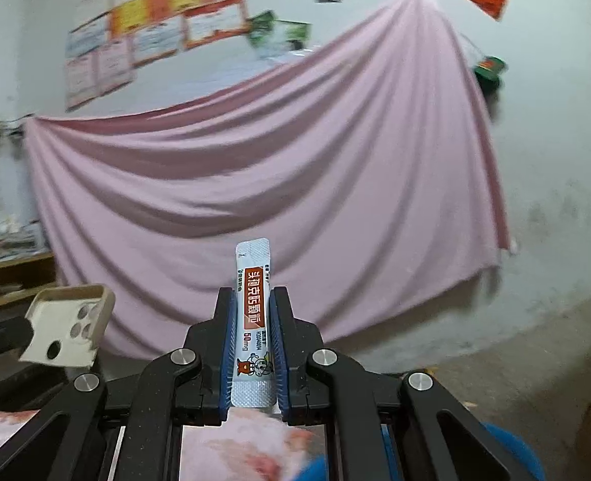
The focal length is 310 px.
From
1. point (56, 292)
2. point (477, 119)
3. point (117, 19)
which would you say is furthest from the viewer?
point (117, 19)

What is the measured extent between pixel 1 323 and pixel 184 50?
4.172 feet

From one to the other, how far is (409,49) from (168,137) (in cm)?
97.4

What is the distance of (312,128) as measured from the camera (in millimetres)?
1027

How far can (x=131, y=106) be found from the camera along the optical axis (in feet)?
3.54

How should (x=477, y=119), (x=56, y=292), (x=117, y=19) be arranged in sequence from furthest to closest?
(x=117, y=19)
(x=477, y=119)
(x=56, y=292)

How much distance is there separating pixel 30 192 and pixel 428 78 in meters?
1.84

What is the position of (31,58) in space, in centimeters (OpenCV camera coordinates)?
(-145.3, -101.6, 105.7)

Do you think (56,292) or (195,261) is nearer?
(56,292)

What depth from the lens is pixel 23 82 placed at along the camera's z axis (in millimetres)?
1074

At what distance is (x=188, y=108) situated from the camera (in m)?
1.01

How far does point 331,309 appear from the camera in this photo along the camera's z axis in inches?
40.85

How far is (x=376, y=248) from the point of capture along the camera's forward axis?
3.351 ft

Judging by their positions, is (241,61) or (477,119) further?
(241,61)

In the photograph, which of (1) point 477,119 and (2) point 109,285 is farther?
(2) point 109,285

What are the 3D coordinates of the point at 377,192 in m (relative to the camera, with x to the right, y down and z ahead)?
(0.281, -0.158, 1.028)

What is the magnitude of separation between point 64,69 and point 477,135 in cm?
186.2

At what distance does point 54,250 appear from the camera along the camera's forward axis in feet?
3.33

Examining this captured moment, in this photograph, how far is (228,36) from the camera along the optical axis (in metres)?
1.03

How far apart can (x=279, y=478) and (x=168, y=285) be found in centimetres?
89.9

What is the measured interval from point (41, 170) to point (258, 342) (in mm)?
1439

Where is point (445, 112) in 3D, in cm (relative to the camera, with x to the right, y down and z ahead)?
(55.5, -43.7, 96.6)

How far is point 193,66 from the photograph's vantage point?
1054mm
